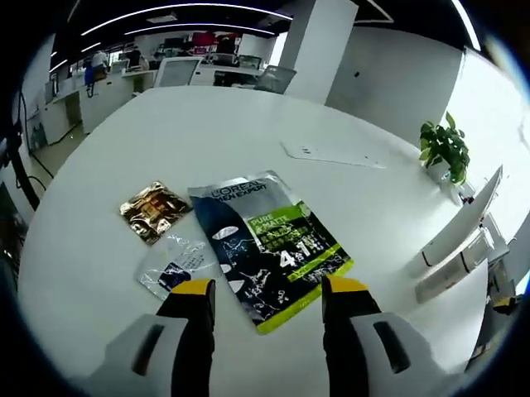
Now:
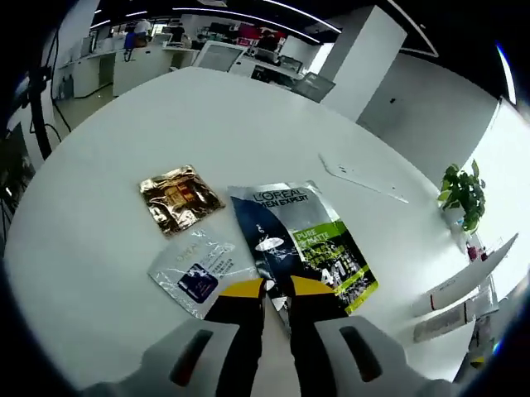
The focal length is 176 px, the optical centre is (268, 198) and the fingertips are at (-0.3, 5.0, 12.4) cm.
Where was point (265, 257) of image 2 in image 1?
[223, 246]
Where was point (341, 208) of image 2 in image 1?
[304, 190]
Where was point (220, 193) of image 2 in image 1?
[187, 198]
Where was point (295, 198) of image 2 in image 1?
[252, 188]
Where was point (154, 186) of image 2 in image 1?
[131, 207]
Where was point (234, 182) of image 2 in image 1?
[197, 184]
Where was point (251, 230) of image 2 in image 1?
[209, 223]
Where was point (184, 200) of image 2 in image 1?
[157, 211]
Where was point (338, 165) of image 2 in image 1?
[301, 147]
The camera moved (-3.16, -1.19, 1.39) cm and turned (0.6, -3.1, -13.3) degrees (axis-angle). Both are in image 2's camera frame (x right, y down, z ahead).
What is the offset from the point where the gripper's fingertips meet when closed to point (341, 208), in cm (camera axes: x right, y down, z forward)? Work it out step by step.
Match in image 1: (304, 190)
Lens distortion: too large to triangulate
Depth ≈ 21.7 cm
Right of the camera ≈ 9.6 cm
Down from the camera ≈ 1.4 cm
Offset = (right, down, depth) - fingertips = (9.6, 1.4, 21.7) - (-0.3, 5.0, 12.4) = (9.9, -3.6, 9.3) cm
If I closed now, would that point be between the fingertips? no
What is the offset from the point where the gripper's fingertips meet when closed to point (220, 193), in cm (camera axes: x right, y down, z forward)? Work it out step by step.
Match in image 1: (187, 198)
Lens distortion: too large to triangulate
Depth ≈ 16.3 cm
Right of the camera ≈ -4.6 cm
Down from the camera ≈ -0.4 cm
Offset = (right, down, depth) - fingertips = (-4.6, -0.4, 16.3) - (-0.3, 5.0, 12.4) = (-4.3, -5.4, 3.9) cm
If I closed now, would that point be between the fingertips? no
